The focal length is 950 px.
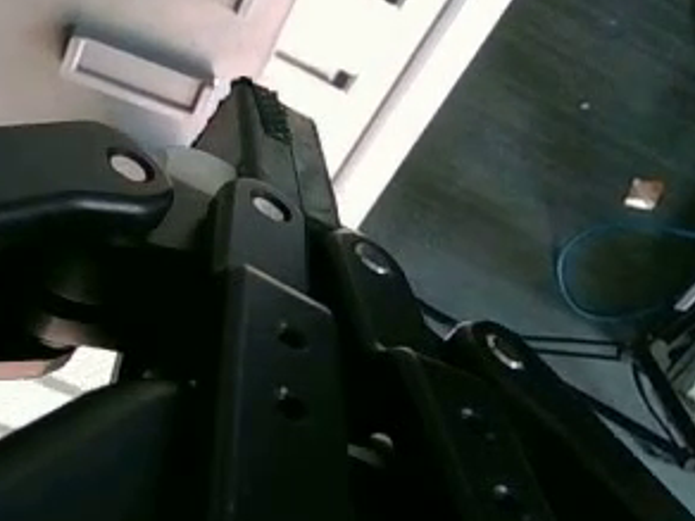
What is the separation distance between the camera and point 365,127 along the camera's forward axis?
0.399 metres

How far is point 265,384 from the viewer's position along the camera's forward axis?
3.43 inches

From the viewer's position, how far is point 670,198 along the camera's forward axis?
144.6 cm

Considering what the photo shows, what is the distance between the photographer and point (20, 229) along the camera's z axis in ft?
0.316

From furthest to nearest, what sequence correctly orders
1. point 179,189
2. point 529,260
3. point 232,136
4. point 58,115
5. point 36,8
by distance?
point 529,260, point 58,115, point 36,8, point 232,136, point 179,189

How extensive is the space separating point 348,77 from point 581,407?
277mm

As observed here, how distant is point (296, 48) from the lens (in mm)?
370

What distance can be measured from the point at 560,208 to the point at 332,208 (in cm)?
133.4

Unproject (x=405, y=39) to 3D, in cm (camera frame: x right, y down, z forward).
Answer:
(2.2, -8.7, 37.4)

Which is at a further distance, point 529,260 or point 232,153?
point 529,260

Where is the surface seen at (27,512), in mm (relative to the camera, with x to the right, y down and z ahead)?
(-24, 19, 69)

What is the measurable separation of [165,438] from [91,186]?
0.034 meters

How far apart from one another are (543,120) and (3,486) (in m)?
1.331

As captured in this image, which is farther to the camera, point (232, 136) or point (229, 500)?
point (232, 136)

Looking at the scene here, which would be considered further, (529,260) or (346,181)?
(529,260)

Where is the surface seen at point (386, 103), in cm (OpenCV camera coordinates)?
(1.6, -6.5, 39.2)

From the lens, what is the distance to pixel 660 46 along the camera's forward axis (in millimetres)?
1311

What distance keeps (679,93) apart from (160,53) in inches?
44.62

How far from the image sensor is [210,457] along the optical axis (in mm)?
77

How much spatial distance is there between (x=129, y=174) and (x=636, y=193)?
1398mm

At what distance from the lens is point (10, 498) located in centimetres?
6.9

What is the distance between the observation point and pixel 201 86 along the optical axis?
0.356m

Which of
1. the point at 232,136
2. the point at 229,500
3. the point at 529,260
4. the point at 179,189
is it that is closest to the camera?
the point at 229,500
